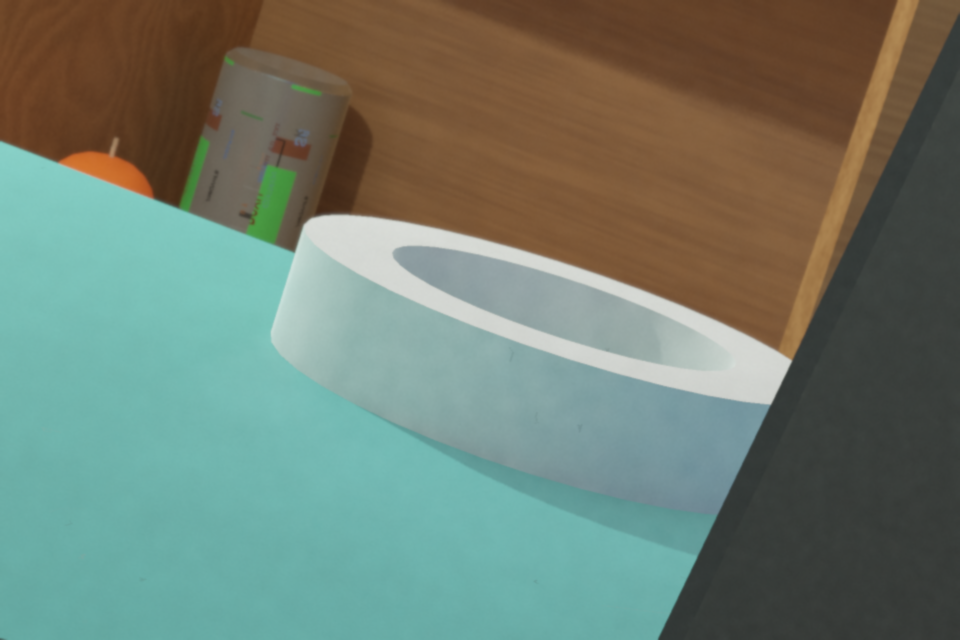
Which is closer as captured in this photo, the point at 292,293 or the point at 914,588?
the point at 914,588

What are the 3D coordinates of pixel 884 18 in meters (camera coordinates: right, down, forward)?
(0.219, -0.163, 1.790)

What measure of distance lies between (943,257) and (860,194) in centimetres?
76.2

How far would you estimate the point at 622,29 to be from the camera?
185.0 centimetres

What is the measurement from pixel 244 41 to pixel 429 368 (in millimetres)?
1307

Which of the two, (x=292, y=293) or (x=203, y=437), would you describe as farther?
(x=292, y=293)

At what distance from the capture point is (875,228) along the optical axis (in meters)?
0.41

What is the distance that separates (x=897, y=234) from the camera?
0.41m

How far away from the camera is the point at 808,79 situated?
1808mm

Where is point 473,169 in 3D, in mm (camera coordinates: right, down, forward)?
(-4, -86, 1890)

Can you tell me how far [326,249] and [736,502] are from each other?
0.859ft

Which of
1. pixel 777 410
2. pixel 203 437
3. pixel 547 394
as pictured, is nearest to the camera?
pixel 777 410

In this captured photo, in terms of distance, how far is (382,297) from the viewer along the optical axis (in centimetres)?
65.2

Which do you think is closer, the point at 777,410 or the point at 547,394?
the point at 777,410

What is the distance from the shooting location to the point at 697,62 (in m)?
1.83

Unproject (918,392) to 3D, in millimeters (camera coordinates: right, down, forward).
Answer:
(51, 8, 383)

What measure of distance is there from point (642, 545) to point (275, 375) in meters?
0.09

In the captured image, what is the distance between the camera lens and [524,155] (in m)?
1.88

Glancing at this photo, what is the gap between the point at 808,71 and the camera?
1.81m

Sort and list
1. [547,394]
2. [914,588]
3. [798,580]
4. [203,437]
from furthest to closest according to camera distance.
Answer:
[547,394]
[203,437]
[798,580]
[914,588]

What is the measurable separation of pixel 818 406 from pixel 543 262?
1.109ft

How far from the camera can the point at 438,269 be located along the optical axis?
0.72 m

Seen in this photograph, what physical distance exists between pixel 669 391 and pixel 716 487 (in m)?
0.03
